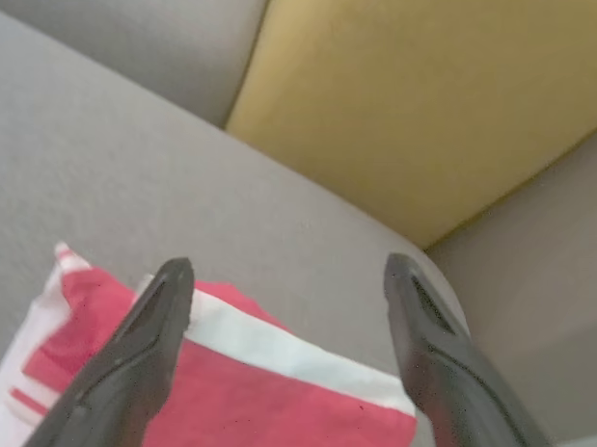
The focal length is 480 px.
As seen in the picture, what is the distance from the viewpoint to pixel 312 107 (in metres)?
0.480

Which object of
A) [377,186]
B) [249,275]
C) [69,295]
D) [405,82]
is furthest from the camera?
[377,186]

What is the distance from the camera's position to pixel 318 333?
350 mm

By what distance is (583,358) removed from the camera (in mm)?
458

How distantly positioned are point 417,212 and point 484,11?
0.233 meters

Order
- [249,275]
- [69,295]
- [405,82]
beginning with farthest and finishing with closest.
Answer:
[405,82]
[249,275]
[69,295]

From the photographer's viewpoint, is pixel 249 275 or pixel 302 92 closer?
pixel 249 275

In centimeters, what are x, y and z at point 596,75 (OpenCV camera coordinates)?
(26.7, -13.3, 43.2)

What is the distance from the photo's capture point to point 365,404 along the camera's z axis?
21.8cm

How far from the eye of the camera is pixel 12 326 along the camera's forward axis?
0.230 m

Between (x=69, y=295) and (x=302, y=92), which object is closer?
(x=69, y=295)

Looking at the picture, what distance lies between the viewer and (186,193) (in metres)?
0.359

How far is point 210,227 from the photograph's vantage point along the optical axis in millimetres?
352

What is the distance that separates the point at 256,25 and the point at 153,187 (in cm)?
42.0

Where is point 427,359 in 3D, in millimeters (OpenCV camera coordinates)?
(22, 23, 80)

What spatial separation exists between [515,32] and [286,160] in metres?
0.246

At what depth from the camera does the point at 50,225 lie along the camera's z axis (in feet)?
0.901

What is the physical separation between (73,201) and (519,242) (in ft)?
1.485

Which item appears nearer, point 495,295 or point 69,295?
point 69,295

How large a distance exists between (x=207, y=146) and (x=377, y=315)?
0.209 meters

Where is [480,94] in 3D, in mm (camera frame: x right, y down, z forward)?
(169, -119, 448)

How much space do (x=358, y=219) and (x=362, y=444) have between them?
308 millimetres

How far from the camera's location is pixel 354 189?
21.31 inches
